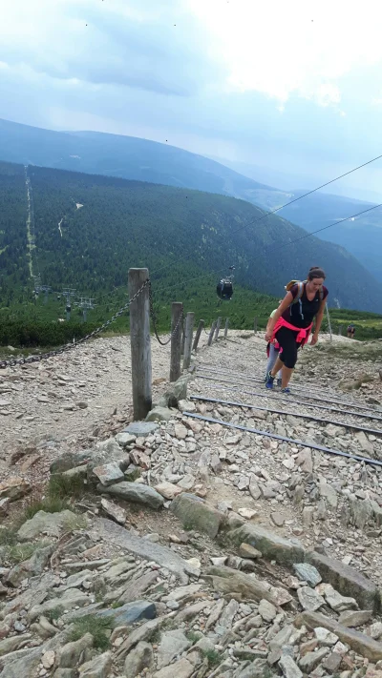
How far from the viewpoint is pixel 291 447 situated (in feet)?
19.6

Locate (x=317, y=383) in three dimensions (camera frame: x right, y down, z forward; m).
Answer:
(4.45, 1.58, 14.65)

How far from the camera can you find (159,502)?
14.0 feet

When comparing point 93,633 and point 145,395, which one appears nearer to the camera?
point 93,633

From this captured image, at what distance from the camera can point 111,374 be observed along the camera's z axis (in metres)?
12.9

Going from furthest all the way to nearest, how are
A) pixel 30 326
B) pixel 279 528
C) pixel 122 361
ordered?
pixel 30 326, pixel 122 361, pixel 279 528

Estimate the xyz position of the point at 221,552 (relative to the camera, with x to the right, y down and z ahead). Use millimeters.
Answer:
(265, 1887, 3676)

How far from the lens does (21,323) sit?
17.6m

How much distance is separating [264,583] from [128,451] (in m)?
2.43

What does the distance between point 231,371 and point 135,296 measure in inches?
291

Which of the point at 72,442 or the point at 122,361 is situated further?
the point at 122,361

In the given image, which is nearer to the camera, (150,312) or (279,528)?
(279,528)

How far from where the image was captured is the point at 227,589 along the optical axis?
10.4 feet

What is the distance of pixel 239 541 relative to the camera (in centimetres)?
379

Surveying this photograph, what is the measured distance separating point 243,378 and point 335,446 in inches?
194

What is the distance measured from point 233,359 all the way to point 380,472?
45.2ft

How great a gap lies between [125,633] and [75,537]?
1183mm

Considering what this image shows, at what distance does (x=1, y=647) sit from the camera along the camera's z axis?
8.40ft

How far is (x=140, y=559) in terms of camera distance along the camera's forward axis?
3430 millimetres

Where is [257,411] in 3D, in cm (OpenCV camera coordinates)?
(112, 123, 704)

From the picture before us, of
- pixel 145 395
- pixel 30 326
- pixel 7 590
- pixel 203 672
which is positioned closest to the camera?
pixel 203 672

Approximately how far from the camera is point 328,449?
236 inches

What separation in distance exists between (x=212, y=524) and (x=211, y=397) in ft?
11.6
